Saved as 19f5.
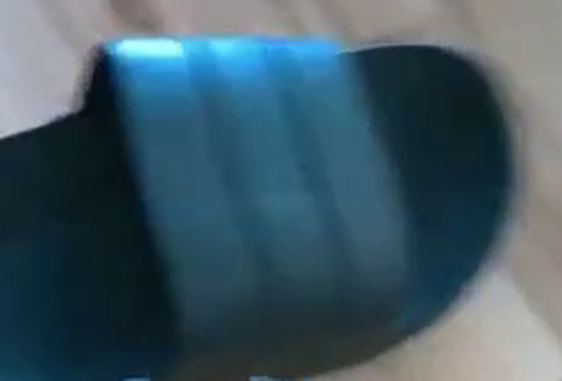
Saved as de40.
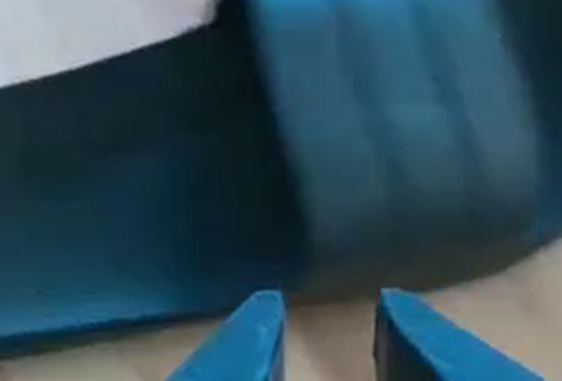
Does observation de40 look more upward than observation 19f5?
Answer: no
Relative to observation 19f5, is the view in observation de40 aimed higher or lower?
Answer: lower
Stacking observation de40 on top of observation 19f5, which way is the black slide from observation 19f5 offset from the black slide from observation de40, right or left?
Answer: left
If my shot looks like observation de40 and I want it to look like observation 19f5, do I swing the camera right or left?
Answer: right
